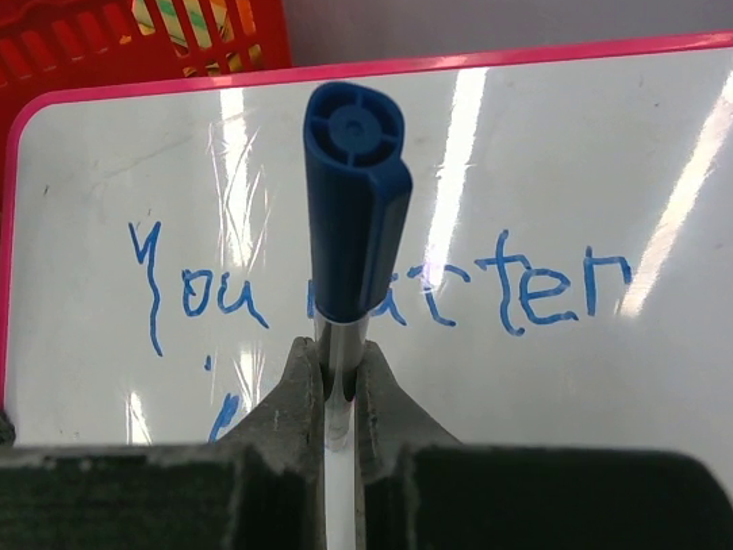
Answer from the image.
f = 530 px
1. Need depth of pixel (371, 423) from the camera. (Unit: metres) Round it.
0.09 metres
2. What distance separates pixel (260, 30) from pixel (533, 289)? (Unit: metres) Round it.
0.26 metres
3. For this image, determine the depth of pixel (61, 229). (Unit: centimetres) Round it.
24 centimetres
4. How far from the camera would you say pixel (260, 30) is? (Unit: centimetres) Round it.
35 centimetres
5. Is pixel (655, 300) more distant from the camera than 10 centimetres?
yes
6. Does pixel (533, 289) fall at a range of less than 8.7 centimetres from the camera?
no
